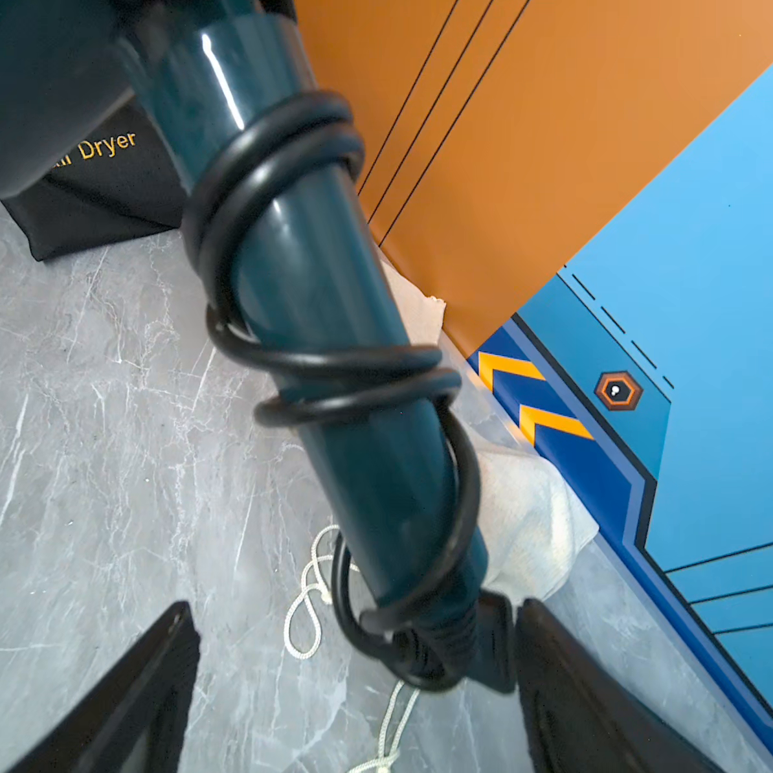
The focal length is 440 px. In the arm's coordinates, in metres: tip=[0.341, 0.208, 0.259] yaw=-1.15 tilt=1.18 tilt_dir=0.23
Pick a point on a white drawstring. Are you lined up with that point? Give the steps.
White drawstring: pixel (305, 601)
Where the gripper would land if it went straight down: (183, 700)
Gap right in the image ≈ 0.073 m
Gap up in the image ≈ 0.060 m
Image right, in the arm's axes = (cos(yaw), sin(yaw)) = (cos(-1.15), sin(-1.15)) = (0.408, -0.913)
Image up, in the arm's axes = (-sin(yaw), cos(yaw)) = (0.913, 0.408)
Move = gap right × image right + gap up × image up = 0.073 × (0.408, -0.913) + 0.060 × (0.913, 0.408) = (0.085, -0.042) m
New position = tip + move = (0.341, 0.208) + (0.085, -0.042) = (0.426, 0.166) m
Distance to move = √(0.085² + (-0.042)²) = 0.095 m
Lined up (within 0.02 m)? 0.095 ≥ 0.02, so no
